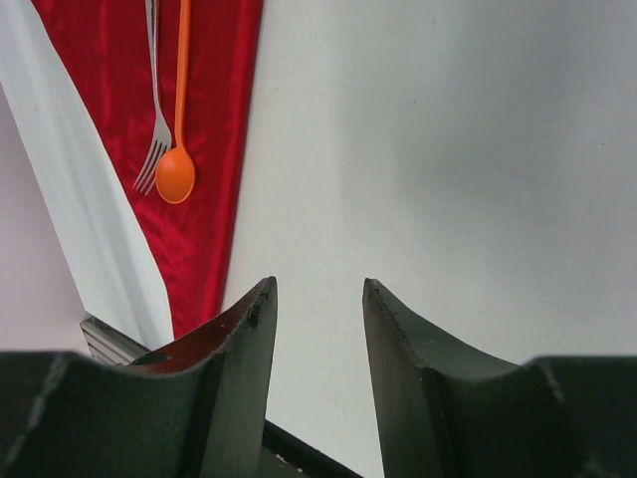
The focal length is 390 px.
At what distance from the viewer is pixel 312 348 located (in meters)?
0.301

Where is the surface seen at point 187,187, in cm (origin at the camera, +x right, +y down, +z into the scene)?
(-11.0, -4.4, 31.4)

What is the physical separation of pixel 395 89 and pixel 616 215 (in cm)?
10.9

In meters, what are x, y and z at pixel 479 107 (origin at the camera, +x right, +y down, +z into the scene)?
(0.068, -0.059, 0.168)

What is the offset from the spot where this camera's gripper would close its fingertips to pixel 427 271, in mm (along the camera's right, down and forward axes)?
(58, -1, 63)

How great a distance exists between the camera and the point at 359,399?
0.286 metres

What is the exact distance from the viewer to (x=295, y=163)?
247 millimetres

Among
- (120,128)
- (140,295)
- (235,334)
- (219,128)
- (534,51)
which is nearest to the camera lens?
(235,334)

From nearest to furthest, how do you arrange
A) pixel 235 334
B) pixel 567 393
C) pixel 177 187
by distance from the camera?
pixel 567 393, pixel 235 334, pixel 177 187

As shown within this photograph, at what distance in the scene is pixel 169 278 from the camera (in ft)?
1.342

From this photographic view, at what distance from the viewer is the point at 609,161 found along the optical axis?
14.6cm

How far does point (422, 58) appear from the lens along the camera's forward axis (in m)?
0.176

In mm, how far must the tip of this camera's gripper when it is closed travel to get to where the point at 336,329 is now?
134

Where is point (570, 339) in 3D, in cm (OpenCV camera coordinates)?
(11.3, 4.5, 17.6)

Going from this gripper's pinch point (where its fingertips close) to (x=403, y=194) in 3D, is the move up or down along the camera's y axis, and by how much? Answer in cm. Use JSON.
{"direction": "up", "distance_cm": 4.2}

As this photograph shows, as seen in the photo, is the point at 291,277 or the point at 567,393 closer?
the point at 567,393

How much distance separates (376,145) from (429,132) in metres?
0.030

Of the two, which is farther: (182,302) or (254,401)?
(182,302)

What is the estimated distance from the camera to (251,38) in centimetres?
22.9

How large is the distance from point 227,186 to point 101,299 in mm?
428

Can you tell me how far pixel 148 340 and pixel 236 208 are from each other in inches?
12.54

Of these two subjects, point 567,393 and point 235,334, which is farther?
point 235,334

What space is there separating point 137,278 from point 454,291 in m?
0.397

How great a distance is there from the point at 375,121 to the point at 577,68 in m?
0.090

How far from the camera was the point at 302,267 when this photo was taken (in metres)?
0.276

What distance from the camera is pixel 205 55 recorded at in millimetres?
260

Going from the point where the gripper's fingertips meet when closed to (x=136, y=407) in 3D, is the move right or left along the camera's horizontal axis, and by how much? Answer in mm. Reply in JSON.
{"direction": "left", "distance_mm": 21}
